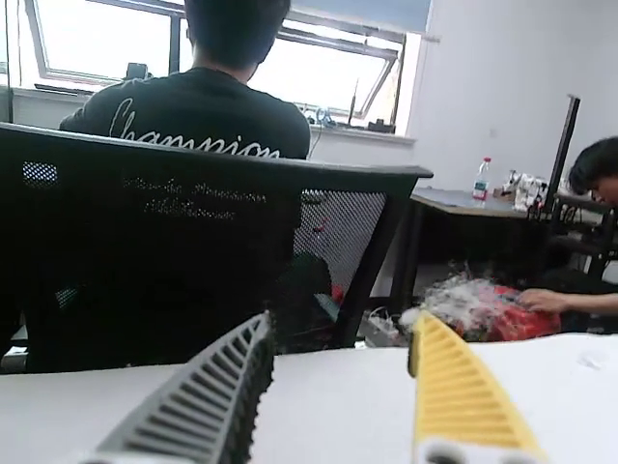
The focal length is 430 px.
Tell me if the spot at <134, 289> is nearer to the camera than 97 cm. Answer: Yes
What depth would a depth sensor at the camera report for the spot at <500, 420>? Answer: About 8.4 cm
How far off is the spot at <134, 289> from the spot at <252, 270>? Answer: About 13.7 cm
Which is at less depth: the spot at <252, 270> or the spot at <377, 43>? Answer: The spot at <252, 270>
